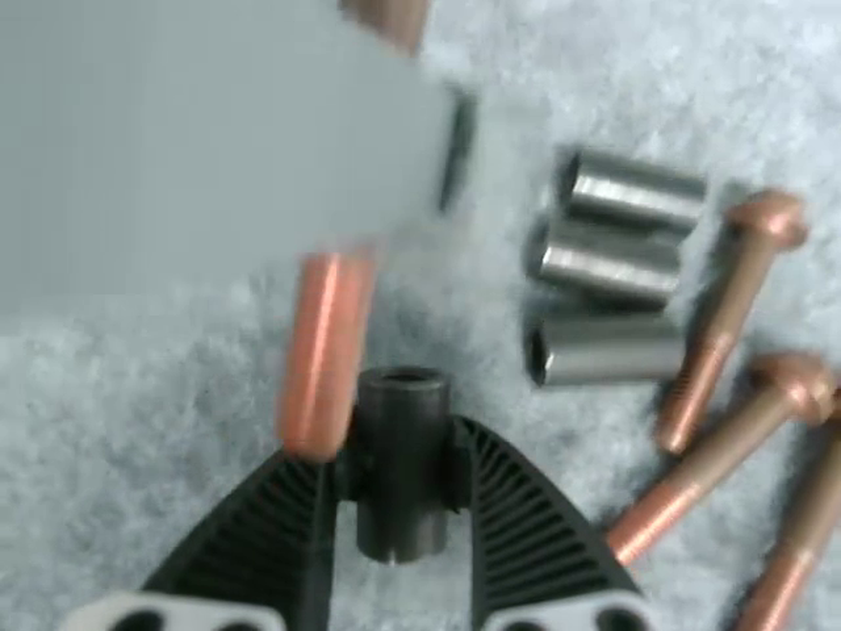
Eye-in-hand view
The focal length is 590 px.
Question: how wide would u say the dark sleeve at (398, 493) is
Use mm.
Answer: 23 mm.

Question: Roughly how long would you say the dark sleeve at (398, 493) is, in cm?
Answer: 4 cm.

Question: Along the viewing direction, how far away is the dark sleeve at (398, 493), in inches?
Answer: 4 in.

